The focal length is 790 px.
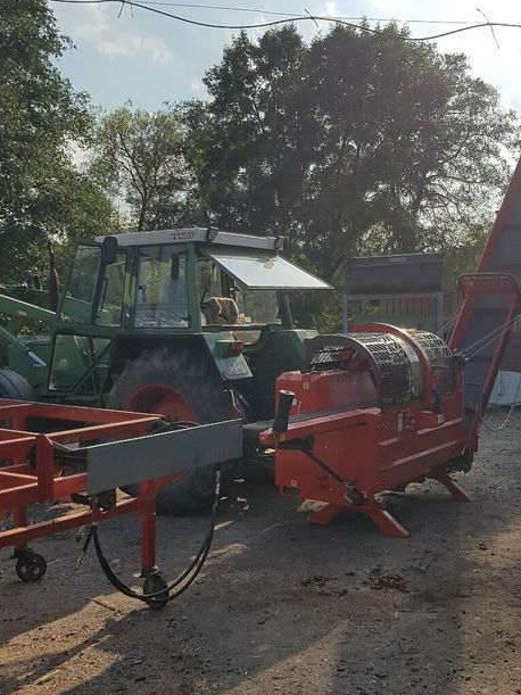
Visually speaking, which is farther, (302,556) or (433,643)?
(302,556)

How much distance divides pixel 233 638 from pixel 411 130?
2580 cm

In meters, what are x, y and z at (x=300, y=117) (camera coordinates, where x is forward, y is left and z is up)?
(26.68, -1.36, 7.59)

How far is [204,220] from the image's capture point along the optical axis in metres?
26.6

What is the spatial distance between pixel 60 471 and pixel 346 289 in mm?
14115

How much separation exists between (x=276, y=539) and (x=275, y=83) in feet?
79.0

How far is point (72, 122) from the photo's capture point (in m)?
24.6

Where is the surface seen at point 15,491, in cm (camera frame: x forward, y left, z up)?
(334, 102, -61)

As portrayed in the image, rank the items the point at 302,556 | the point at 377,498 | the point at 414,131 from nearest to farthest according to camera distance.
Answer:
the point at 302,556 → the point at 377,498 → the point at 414,131

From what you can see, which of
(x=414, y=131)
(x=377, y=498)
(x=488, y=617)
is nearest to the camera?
(x=488, y=617)

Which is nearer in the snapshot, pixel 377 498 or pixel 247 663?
pixel 247 663

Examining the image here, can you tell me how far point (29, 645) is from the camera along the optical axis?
13.8ft

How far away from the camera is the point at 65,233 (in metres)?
23.4

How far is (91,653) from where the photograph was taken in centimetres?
407

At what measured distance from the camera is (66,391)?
8092 mm

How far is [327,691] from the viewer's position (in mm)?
3571

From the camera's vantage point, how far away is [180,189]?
125 feet

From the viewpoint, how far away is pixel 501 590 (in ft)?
15.8

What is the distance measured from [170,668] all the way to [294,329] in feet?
14.6

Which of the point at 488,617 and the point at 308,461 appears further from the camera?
the point at 308,461

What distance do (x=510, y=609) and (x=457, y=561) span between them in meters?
0.96

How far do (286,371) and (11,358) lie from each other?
3.32 meters

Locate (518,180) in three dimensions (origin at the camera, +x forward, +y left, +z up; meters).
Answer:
(8.72, -2.86, 1.85)
